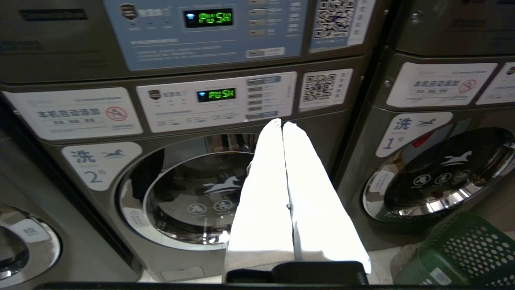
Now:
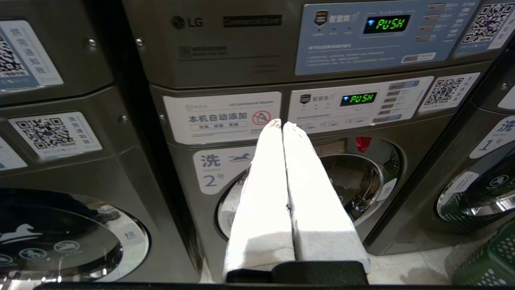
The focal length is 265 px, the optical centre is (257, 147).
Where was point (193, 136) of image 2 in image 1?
[52, 131]
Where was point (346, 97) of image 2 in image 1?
[201, 93]
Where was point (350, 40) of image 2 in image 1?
[174, 34]
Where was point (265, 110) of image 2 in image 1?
[117, 106]
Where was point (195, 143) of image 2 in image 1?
[58, 139]
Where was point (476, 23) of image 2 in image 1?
[320, 18]
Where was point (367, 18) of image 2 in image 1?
[183, 12]
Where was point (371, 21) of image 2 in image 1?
[190, 15]
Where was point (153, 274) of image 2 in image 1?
[78, 271]
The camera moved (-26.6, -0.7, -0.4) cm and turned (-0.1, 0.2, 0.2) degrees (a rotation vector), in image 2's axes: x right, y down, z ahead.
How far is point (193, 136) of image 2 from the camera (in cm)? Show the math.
Same point in image 1: (52, 131)
Lens distortion: small
With the camera's turn undone = (52, 131) rotated by (0.1, -0.2, -0.2) degrees = (50, 131)
Disparity in x = 50 - 193 = -143 px
Pixels from centre = 50 - 257 = -207 px
Depth = (focal length × move right - pixels from centre × move ahead) / disparity = (265 × (-26.6) - (-207) × (-0.4)) / (-143) = (-7049 - 82.8) / (-143) = -7131.8 / (-143) = 49.9 cm
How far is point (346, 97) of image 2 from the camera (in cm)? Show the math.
Same point in image 1: (201, 93)
Lens distortion: small
With the camera's turn undone = (201, 93) rotated by (0.1, -0.2, -0.2) degrees = (200, 93)
Disparity in x = 200 - 346 = -146 px
Pixels from centre = 200 - 257 = -57 px
Depth = (focal length × move right - pixels from centre × move ahead) / disparity = (265 × (-26.6) - (-57) × (-0.4)) / (-146) = (-7049 - 22.8) / (-146) = -7071.8 / (-146) = 48.4 cm
